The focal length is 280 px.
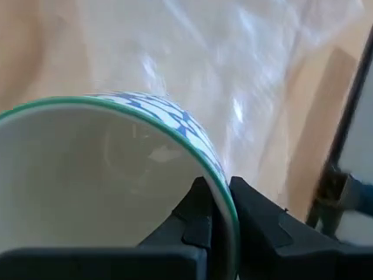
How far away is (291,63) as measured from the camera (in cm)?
39.5

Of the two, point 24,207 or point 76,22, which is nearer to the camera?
point 24,207

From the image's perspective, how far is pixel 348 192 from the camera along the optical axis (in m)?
0.332

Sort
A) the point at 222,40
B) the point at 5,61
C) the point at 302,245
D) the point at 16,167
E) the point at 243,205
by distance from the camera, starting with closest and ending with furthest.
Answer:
the point at 302,245, the point at 243,205, the point at 16,167, the point at 5,61, the point at 222,40

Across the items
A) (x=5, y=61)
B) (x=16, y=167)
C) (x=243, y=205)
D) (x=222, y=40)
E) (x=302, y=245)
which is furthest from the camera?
(x=222, y=40)

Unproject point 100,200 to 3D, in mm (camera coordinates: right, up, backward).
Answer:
(-42, -30, -140)

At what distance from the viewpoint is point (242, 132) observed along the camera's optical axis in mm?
370

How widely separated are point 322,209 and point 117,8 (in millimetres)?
370

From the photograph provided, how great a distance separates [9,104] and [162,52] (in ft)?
0.611

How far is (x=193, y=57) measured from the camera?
36.8 centimetres

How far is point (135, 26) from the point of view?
14.06 inches

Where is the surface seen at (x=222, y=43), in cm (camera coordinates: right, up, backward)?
(4.9, 12.9, -37.8)

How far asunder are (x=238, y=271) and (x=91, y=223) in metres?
0.082

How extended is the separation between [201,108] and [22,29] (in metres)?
0.227

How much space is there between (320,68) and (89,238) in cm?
39.2

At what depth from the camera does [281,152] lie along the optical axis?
378 millimetres

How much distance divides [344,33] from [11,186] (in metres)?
0.470

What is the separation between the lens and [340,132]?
0.399 meters

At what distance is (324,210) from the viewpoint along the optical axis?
0.362 m

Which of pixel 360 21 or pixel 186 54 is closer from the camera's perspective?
pixel 186 54

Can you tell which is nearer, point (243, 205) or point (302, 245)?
point (302, 245)

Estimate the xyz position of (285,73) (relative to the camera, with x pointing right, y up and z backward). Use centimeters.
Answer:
(13.9, 9.3, -39.1)

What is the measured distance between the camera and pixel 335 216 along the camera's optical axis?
0.345 meters
